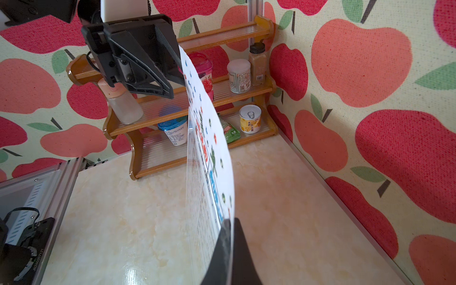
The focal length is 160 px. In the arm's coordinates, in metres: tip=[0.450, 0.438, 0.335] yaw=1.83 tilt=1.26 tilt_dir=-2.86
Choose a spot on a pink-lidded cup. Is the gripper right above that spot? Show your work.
Pink-lidded cup: at (201, 61)
Going straight down, the gripper lands at: (230, 228)
Error right in the picture: about -0.076 m
Error up in the picture: about 0.381 m
Picture right, in the arm's axes = (cos(yaw), sin(yaw)) = (cos(1.83), sin(1.83)) = (-0.256, 0.967)
Picture up, in the arm's axes = (-sin(yaw), cos(yaw)) = (-0.967, -0.256)
Move = error right * picture right + error up * picture up = -0.076 * (-0.256, 0.967) + 0.381 * (-0.967, -0.256) = (-0.349, -0.171) m
New position = tip + move = (0.450, 0.438) + (-0.349, -0.171) = (0.101, 0.267) m
Distance to move = sqrt((-0.349)^2 + (-0.171)^2) = 0.389 m
Lined up (within 0.02 m)? 0.389 >= 0.02, so no
